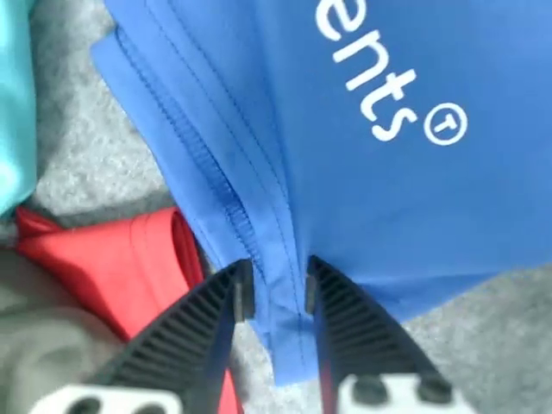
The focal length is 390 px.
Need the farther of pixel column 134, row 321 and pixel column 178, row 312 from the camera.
Farther: pixel column 134, row 321
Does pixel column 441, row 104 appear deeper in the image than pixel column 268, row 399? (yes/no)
no
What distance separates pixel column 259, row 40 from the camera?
Its depth is about 11.1 centimeters.
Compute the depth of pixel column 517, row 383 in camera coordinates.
Looks like 16.6 centimeters.
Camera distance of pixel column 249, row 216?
Its depth is about 12.9 centimeters.
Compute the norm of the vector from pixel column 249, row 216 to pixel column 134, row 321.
Somewhere around 4.9 centimeters.
